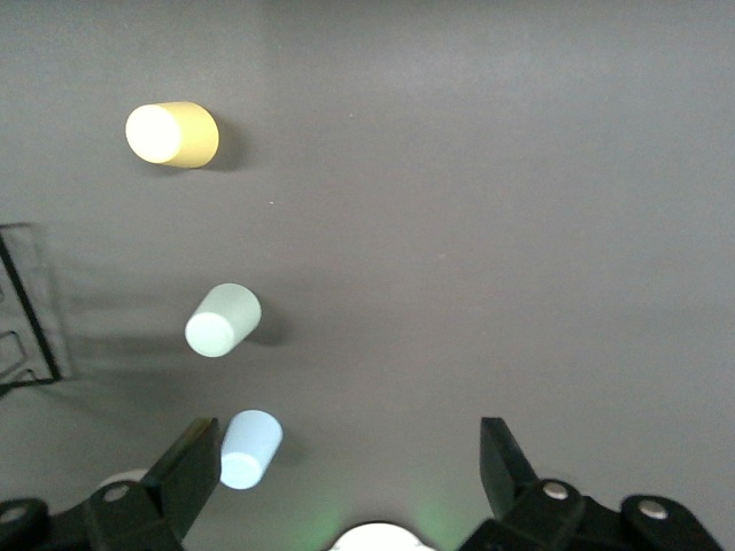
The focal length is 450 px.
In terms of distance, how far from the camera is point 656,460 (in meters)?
0.657

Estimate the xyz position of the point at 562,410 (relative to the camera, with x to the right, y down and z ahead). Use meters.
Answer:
(0.274, 0.191, 0.632)

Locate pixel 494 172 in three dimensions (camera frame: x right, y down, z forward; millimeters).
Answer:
(149, -126, 534)

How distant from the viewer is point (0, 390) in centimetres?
61.6

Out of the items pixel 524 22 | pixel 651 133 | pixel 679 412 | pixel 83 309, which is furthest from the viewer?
pixel 679 412

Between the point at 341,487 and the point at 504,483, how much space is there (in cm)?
62.1

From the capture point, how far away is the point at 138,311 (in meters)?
0.592

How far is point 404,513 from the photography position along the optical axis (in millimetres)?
690

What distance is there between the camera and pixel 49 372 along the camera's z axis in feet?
2.028

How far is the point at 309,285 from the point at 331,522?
39.5cm

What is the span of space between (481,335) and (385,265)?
6.42 inches

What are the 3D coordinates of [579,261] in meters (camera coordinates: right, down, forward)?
(0.267, -0.021, 0.566)

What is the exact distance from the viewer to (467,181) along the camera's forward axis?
537 mm

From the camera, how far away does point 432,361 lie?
2.001 ft

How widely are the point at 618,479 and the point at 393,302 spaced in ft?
1.473

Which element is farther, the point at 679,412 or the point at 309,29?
the point at 679,412

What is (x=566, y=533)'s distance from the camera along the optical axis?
9.1 cm

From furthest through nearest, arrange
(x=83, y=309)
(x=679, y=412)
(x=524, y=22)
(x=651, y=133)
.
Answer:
(x=679, y=412) > (x=83, y=309) > (x=651, y=133) > (x=524, y=22)

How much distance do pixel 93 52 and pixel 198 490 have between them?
0.550 m

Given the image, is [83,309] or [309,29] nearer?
[309,29]

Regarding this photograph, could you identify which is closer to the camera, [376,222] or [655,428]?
[376,222]

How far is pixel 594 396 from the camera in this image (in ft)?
2.051

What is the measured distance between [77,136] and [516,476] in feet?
1.989
